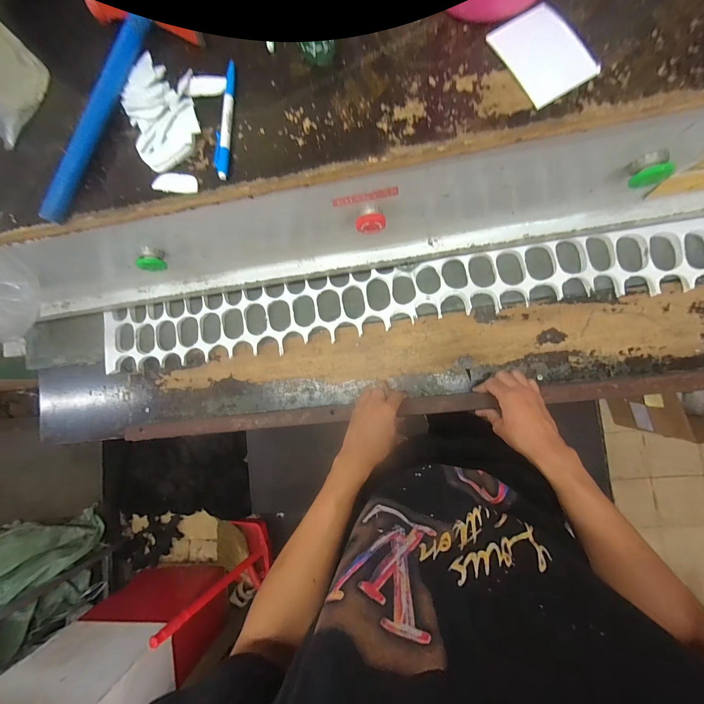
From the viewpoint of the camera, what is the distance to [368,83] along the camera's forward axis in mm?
314

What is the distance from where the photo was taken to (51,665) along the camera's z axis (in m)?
1.092

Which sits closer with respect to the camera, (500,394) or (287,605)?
(287,605)

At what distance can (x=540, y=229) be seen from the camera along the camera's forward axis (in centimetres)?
48.1

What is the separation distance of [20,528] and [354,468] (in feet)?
7.152

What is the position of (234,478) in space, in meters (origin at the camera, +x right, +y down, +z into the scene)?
(-0.625, 0.674, 1.640)

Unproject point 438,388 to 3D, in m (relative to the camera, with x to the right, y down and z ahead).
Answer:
(0.153, 0.064, 0.544)

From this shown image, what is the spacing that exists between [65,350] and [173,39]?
0.646m

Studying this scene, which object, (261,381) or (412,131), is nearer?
(412,131)

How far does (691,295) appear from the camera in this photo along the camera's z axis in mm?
494

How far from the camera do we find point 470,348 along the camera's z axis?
543 millimetres

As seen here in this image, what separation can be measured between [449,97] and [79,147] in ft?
1.302

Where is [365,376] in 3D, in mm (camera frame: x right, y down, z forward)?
(25, 46, 575)

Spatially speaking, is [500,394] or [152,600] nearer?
[500,394]

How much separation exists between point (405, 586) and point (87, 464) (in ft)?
7.163

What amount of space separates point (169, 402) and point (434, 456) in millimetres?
597

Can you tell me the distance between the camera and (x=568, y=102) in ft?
0.919

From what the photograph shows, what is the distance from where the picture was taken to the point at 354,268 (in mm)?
535

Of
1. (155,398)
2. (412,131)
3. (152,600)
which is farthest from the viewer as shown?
(152,600)

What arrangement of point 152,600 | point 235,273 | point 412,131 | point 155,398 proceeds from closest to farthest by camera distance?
point 412,131 < point 235,273 < point 155,398 < point 152,600

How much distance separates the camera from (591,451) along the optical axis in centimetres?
131.1

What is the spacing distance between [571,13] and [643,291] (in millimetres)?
407

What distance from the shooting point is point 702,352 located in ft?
1.590
